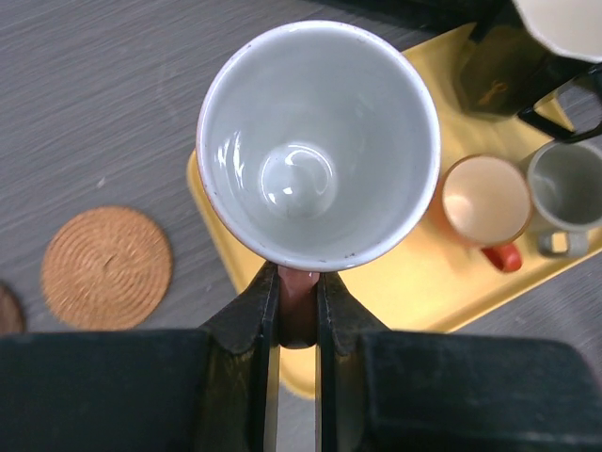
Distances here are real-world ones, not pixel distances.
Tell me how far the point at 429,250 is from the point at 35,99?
0.353m

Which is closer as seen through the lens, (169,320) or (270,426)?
(270,426)

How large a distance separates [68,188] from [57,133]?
50mm

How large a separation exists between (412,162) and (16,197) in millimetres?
323

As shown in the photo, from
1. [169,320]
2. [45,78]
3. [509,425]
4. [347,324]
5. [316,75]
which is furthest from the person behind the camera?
[45,78]

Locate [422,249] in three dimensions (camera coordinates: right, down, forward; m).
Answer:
(0.098, 0.018, 0.297)

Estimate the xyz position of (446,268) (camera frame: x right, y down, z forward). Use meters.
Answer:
(0.117, 0.033, 0.295)

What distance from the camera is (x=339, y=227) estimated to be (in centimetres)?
12.3

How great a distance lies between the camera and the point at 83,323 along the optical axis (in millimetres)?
275

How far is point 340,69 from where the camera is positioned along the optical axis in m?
0.107

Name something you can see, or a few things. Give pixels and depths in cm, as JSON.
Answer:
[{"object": "copper-pink cup", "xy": [319, 141], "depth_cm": 13.5}, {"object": "woven coaster", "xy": [106, 267], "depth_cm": 28.2}, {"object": "yellow tray", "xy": [414, 282], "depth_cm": 29.3}]

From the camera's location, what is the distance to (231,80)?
96 millimetres

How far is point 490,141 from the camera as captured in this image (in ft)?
1.033

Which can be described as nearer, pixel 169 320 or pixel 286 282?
pixel 286 282

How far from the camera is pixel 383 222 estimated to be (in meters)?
0.105

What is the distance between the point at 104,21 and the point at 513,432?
1.329 ft

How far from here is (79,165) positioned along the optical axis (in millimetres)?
301

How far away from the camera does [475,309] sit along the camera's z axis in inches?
11.29
